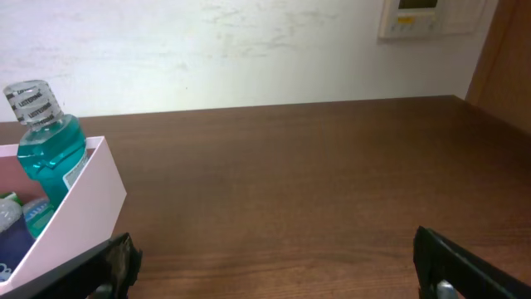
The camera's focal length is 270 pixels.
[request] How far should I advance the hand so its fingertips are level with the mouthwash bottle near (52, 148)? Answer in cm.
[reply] Still 14.5 cm.
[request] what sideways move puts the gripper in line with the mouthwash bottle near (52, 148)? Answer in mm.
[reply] I'd say 190 mm to the left.
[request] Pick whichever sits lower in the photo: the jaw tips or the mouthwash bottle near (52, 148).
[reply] In the photo, the jaw tips appear lower than the mouthwash bottle near (52, 148).
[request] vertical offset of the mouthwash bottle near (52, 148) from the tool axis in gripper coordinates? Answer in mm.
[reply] You'd move 28 mm down.
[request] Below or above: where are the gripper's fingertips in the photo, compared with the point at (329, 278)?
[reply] In the photo, the gripper's fingertips are above the point at (329, 278).
